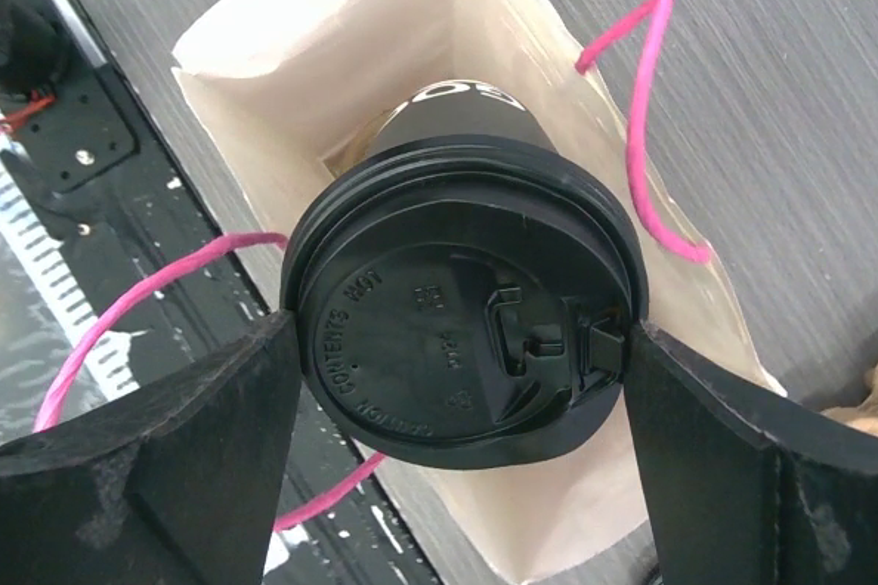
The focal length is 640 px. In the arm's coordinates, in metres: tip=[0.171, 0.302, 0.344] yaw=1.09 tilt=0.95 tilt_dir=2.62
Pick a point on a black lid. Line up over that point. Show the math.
Black lid: pixel (467, 296)
Going straight down, the gripper lands at: (462, 329)
Gap right in the image ~ 0.000 m
Gap up in the image ~ 0.008 m
Image right, in the arm's axes = (cos(yaw), sin(yaw)) = (cos(1.09), sin(1.09)) = (0.462, 0.887)
Image up, in the arm's axes = (-sin(yaw), cos(yaw)) = (-0.887, 0.462)
Move = gap right * image right + gap up * image up = 0.000 * (0.462, 0.887) + 0.008 * (-0.887, 0.462) = (-0.007, 0.004) m
Target = tip + move = (0.171, 0.302) + (-0.007, 0.004) = (0.164, 0.306) m
Distance to move = sqrt((-0.007)**2 + 0.004**2) = 0.008 m
Lined up to begin with (within 0.02 m)? 0.008 < 0.02, so yes
